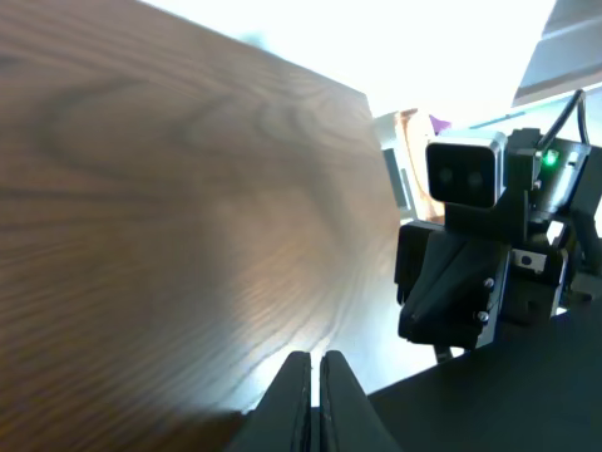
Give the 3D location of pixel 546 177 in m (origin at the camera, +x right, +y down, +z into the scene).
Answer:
(0.161, -0.032, 0.261)

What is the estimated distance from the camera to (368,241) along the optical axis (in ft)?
2.285

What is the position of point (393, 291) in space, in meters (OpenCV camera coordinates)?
(0.177, 0.127, 0.780)

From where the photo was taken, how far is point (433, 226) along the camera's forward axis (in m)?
0.277

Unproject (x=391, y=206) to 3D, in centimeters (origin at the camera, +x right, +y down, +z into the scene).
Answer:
(20.7, -4.4, 92.5)

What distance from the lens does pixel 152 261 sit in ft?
0.873

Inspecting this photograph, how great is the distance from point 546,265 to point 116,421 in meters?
0.258

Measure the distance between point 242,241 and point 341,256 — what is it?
237mm

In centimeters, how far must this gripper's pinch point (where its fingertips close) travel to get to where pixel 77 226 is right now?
18.1

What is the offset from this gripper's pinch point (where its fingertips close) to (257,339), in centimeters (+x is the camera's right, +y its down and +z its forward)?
(-3.9, 6.4, 25.7)

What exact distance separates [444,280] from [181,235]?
18.2cm

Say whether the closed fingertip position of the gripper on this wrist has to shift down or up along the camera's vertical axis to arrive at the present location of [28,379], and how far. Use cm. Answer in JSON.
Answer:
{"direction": "down", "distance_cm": 3.6}

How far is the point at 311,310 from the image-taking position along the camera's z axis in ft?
1.493

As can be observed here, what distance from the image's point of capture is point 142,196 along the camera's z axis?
27.0 cm

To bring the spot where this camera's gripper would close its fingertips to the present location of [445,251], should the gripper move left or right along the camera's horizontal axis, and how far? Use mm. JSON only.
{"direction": "right", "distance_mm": 85}

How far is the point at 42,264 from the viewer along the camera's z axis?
203 millimetres

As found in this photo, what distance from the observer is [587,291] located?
262 mm

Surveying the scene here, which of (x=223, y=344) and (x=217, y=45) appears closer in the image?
(x=223, y=344)

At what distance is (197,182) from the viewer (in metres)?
0.324

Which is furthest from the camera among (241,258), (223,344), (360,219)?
(360,219)

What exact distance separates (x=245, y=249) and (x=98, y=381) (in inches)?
6.70

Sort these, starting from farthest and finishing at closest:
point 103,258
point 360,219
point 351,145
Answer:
point 351,145 > point 360,219 > point 103,258

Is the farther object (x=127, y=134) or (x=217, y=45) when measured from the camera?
(x=217, y=45)

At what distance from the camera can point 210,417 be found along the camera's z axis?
0.281 meters

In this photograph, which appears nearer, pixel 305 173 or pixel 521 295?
pixel 521 295

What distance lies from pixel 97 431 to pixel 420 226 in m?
0.223

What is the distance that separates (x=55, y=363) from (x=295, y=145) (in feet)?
1.215
